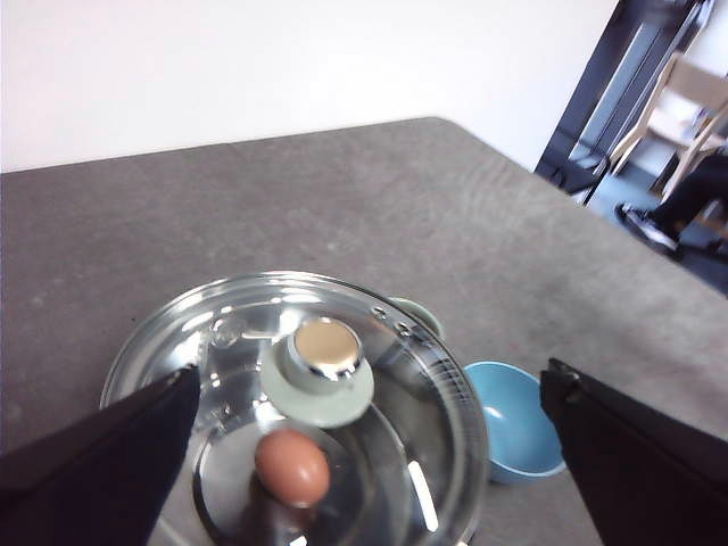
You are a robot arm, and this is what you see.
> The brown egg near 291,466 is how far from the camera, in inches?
14.1 in.
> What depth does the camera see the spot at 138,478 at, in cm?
10.2 cm.
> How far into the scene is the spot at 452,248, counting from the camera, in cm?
76.7 cm.
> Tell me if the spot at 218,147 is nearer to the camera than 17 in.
No.
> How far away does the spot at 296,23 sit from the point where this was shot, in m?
0.786 m.
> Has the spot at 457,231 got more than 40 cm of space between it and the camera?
Yes.
